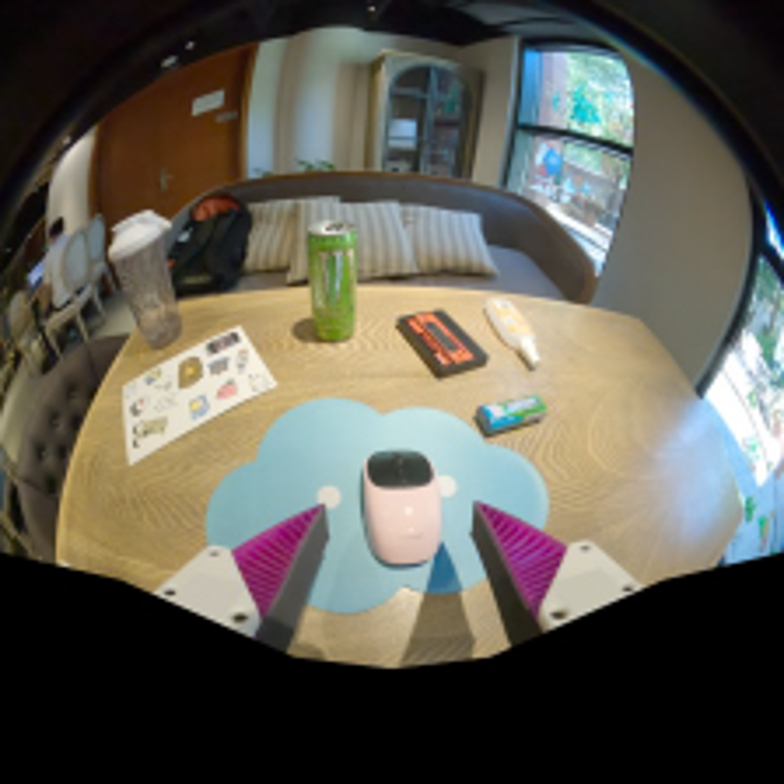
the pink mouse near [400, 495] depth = 22.8 cm.
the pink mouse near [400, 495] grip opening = 5.6 cm.
